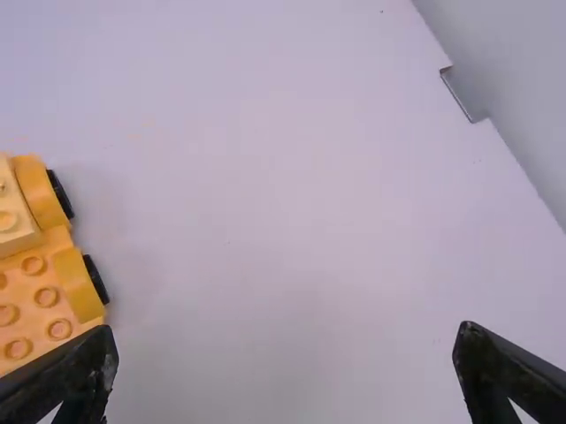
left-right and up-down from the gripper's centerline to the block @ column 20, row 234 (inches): 4.4 to the left, 0.1 up
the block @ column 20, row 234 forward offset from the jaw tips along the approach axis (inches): 2.2
